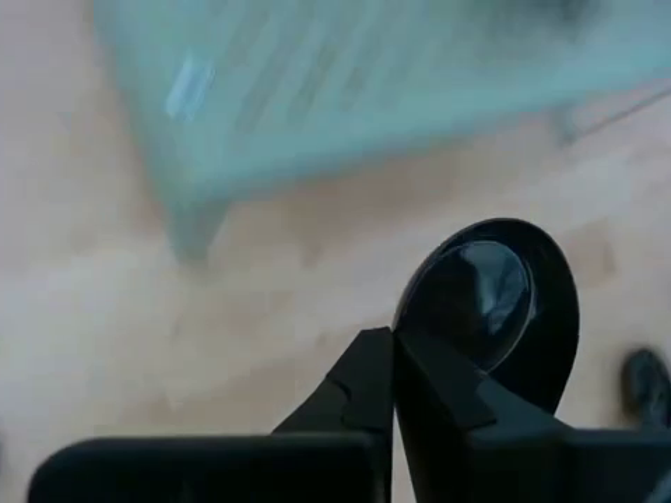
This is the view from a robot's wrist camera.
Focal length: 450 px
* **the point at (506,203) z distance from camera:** 33.4cm.
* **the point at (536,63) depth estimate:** 15.8cm.
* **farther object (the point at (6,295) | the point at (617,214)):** The point at (617,214).
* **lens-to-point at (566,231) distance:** 34.9cm.
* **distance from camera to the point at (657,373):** 35.2cm.
